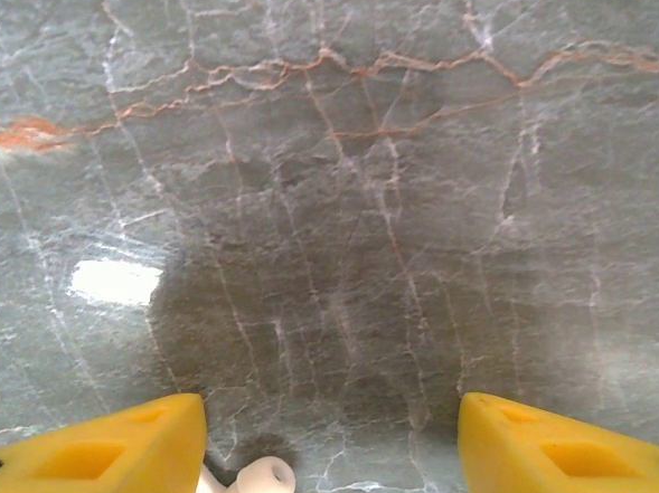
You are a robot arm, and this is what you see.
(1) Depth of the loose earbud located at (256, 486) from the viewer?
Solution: around 9.2 centimetres
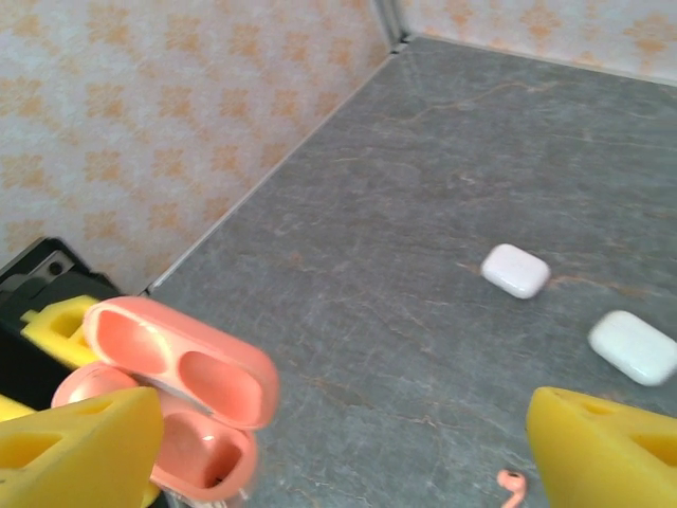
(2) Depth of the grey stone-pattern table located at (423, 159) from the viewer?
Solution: around 56.3 centimetres
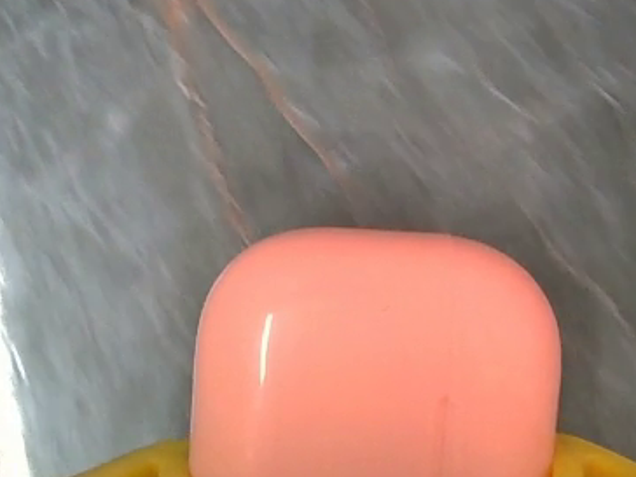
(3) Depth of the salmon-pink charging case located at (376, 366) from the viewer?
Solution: around 7.6 centimetres
